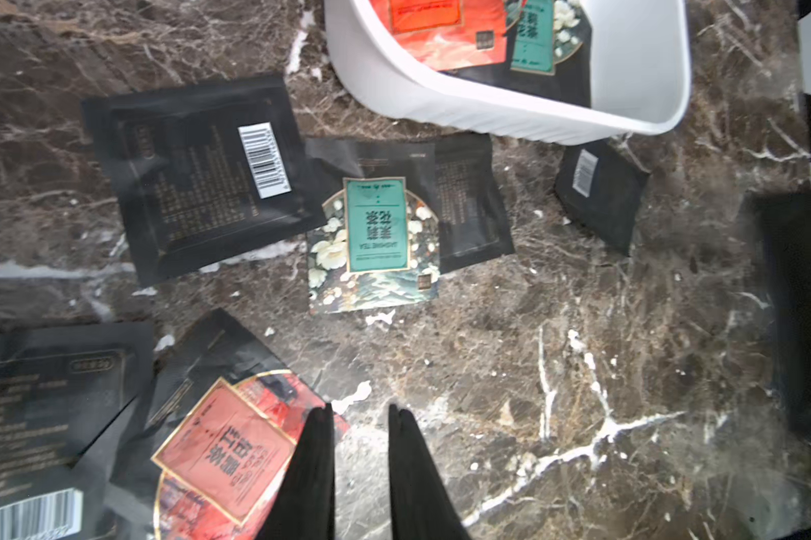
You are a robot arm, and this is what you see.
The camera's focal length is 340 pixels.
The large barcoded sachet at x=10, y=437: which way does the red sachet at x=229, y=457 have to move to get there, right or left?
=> left
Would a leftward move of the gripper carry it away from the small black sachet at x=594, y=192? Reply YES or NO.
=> YES
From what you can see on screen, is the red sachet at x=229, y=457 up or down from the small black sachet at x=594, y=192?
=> down
